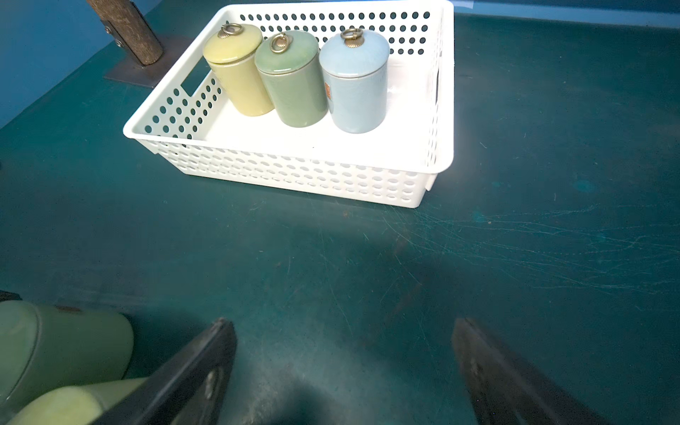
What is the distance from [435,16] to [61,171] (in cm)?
58.2

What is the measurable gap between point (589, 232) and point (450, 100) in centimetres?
19.0

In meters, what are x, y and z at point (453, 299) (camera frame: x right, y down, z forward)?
(0.109, 0.085, 0.228)

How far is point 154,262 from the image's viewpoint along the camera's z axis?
0.278 meters

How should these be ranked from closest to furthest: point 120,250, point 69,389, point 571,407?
point 571,407
point 69,389
point 120,250

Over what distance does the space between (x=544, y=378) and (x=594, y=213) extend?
28.4 cm

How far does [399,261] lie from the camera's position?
249mm

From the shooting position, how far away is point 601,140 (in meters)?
0.291

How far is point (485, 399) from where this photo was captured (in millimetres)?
77

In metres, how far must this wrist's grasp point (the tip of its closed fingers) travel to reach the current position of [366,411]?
0.150

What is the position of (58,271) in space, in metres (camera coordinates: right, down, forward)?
(-0.335, 0.076, 0.284)

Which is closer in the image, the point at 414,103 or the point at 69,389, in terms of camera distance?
the point at 69,389

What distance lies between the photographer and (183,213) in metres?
0.306

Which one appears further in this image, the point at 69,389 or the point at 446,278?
the point at 446,278

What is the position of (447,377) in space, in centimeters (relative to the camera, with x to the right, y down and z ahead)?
(9.2, 13.7, 20.1)

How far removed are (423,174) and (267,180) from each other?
183 mm

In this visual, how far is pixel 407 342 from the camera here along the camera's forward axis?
8.49 inches

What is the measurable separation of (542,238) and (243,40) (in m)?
0.405

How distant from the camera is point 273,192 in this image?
0.306 m

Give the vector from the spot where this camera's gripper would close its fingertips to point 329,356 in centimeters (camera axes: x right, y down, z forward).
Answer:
(-1.0, 7.9, 12.1)

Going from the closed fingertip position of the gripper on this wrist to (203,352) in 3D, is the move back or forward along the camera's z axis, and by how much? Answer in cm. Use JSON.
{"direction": "back", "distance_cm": 1.9}

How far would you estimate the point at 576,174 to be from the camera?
0.273 meters

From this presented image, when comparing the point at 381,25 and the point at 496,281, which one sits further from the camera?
the point at 381,25

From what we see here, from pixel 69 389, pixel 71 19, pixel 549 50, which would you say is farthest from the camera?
pixel 71 19

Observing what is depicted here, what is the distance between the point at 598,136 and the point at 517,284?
0.221 metres

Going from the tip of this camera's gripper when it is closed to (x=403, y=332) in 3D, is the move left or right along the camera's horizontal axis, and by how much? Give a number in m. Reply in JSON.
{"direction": "right", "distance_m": 0.058}

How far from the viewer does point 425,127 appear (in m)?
0.327
